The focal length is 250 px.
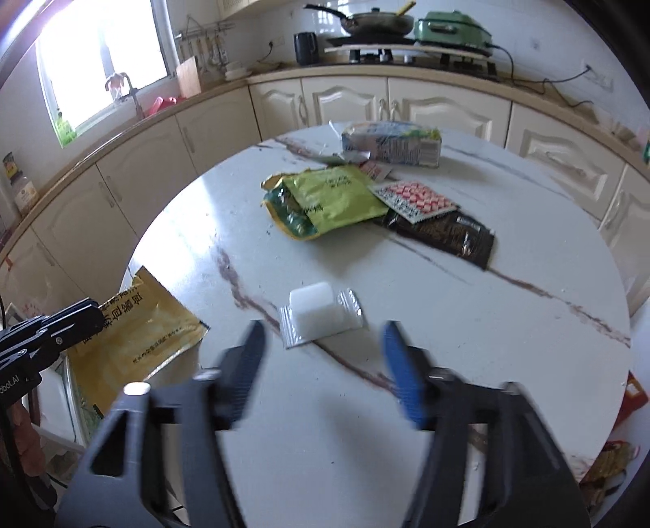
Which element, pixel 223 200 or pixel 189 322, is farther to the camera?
pixel 223 200

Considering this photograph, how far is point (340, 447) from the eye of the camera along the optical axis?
0.324 feet

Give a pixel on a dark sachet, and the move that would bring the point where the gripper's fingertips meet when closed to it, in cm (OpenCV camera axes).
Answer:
(447, 232), offset (9.5, -5.9, 4.7)

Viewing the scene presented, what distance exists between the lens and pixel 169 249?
0.22 m

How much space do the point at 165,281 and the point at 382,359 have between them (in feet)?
0.62

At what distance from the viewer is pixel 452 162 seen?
0.27 metres

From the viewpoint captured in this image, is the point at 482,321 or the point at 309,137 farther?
the point at 309,137

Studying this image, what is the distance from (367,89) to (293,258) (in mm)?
804

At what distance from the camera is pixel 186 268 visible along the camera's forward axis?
7.82 inches

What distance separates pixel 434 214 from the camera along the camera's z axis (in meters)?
0.19

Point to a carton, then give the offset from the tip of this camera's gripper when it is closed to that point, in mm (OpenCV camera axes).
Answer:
[392, 142], offset (80, -173, 129)

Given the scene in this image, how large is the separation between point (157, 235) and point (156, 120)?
3.171ft

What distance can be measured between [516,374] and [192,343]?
0.663 ft

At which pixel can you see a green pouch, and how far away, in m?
(329,199), 0.201 m

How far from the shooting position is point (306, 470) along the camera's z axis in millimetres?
91

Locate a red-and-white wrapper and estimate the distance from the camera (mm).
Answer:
(414, 199), 201 mm

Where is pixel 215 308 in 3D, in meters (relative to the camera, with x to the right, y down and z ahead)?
(-0.076, 0.034, 0.166)

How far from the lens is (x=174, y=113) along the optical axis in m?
0.84

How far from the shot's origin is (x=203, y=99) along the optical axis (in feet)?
2.99

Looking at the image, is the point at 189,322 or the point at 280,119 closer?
the point at 189,322

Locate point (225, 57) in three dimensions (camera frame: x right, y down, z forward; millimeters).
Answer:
(-693, -1460, 1241)
